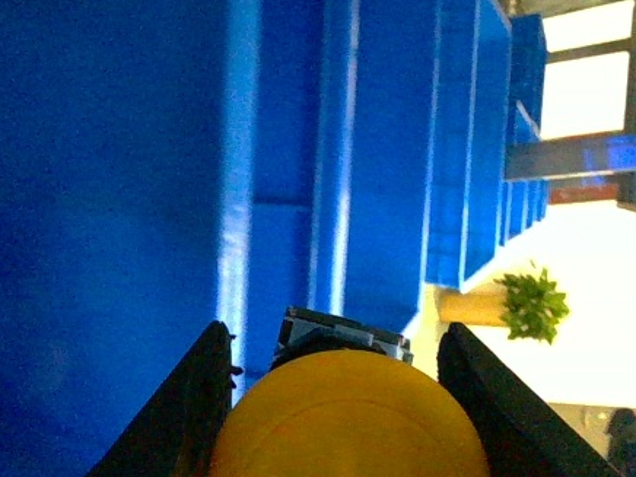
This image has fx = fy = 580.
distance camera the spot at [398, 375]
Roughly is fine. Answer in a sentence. The depth of the spot at [398, 375] is 8 centimetres.
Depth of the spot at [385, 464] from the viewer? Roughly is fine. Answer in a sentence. The depth of the spot at [385, 464] is 7 centimetres.
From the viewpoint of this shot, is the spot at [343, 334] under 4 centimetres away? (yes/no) No.
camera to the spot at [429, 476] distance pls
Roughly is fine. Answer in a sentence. The spot at [429, 476] is at a depth of 7 centimetres.
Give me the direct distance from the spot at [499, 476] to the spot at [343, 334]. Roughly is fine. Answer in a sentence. The Euclidean distance from the spot at [499, 476] to the spot at [343, 334] measures 3 centimetres.
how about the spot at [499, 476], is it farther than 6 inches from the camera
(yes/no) No.
